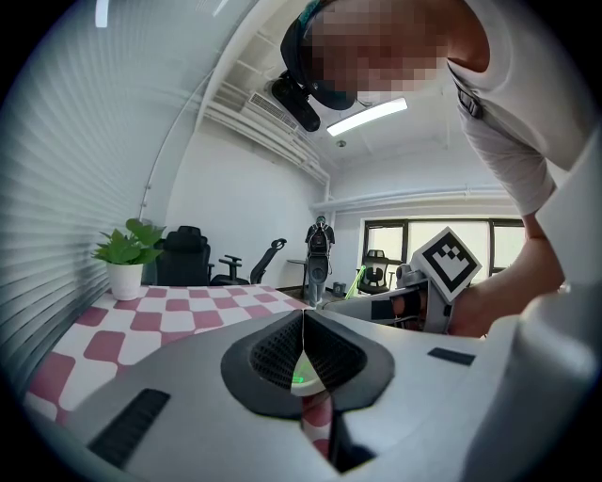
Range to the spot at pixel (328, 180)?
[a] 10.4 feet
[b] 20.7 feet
[a] 10.4 feet
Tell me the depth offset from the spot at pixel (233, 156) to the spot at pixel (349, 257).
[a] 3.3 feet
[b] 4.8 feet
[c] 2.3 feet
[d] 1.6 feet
[a] 3.3 feet
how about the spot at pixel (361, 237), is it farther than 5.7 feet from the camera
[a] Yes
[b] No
[a] Yes
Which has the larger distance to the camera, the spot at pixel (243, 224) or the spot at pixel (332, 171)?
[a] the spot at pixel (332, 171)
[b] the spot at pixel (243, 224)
[a] the spot at pixel (332, 171)
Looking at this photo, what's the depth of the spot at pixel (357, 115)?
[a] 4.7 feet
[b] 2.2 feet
[a] 4.7 feet
